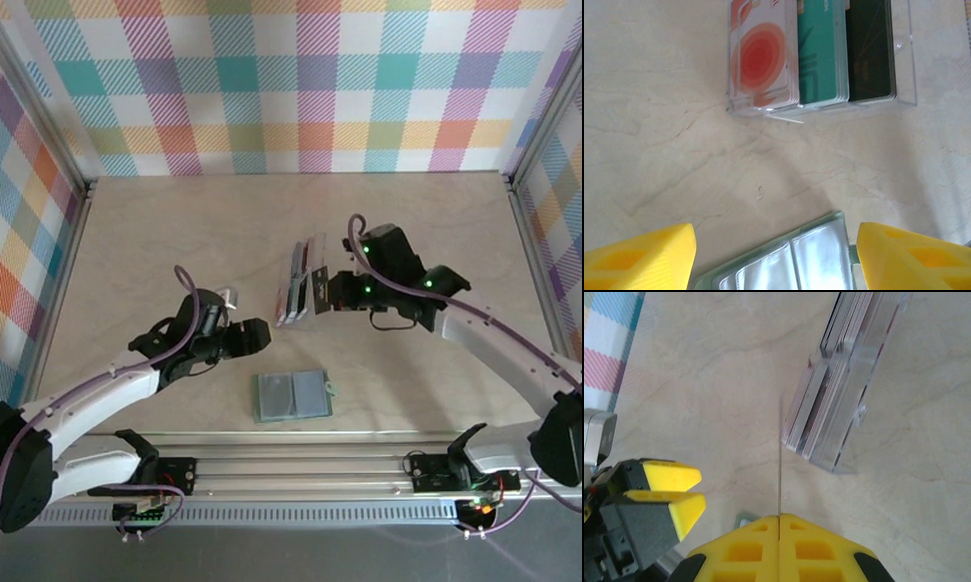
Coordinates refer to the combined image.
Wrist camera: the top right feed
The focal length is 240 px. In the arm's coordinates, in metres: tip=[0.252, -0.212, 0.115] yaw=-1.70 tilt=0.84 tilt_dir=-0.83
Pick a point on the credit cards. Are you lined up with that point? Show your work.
Credit cards: at (766, 60)
Going straight down, the gripper lands at: (697, 211)
Error right in the picture: about 0.030 m
Error up in the picture: about 0.107 m
Picture right, in the arm's axes = (cos(yaw), sin(yaw)) = (cos(-1.70), sin(-1.70)) = (-0.129, -0.992)
Picture up, in the arm's axes = (-sin(yaw), cos(yaw)) = (0.992, -0.129)
Move = error right * picture right + error up * picture up = 0.030 * (-0.129, -0.992) + 0.107 * (0.992, -0.129) = (0.102, -0.044) m
Goal = tip + move = (0.252, -0.212) + (0.102, -0.044) = (0.354, -0.256) m
Length of the move = sqrt(0.102^2 + (-0.044)^2) = 0.111 m
Lined up (within 0.02 m)? 0.111 >= 0.02, so no
